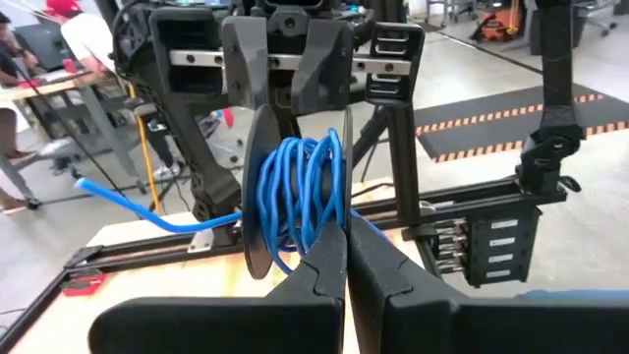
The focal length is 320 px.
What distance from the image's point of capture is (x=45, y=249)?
6.953ft

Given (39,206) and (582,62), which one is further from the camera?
(582,62)

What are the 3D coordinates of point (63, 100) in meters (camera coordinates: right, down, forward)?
(-2.227, -0.695, 2.767)

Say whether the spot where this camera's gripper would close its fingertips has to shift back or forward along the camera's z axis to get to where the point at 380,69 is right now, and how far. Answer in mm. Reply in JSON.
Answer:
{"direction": "forward", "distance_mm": 118}

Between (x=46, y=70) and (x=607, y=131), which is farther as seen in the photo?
(x=46, y=70)

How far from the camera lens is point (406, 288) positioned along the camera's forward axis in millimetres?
60

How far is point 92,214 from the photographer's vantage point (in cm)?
241.2

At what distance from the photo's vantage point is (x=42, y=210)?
262.3 cm

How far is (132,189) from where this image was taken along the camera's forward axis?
2610mm

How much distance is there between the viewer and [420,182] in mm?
1863

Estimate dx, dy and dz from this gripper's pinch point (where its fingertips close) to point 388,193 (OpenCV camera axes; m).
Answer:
(0.145, 0.010, 0.579)

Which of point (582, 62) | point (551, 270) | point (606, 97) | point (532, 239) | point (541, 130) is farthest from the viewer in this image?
point (582, 62)

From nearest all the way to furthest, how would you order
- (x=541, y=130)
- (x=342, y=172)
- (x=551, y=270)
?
(x=342, y=172), (x=541, y=130), (x=551, y=270)

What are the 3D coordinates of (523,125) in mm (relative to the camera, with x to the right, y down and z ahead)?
(1437, -380, 2199)

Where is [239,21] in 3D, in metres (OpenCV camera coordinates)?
(-0.048, -0.098, 0.196)

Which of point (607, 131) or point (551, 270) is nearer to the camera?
point (551, 270)

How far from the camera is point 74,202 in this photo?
8.721 feet

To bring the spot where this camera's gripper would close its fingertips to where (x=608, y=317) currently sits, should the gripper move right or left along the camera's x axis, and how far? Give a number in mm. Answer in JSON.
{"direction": "right", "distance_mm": 22}

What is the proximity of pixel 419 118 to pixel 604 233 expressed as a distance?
4.986 ft

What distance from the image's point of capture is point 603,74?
2678 millimetres

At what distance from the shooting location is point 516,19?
3725mm

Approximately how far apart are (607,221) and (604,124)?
1.02 m

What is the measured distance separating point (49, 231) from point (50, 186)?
0.97 m

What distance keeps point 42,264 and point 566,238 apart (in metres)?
2.90

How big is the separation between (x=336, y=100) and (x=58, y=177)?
3973 millimetres

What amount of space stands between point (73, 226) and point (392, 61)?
281.2 centimetres

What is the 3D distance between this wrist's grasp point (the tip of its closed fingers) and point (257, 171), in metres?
0.04
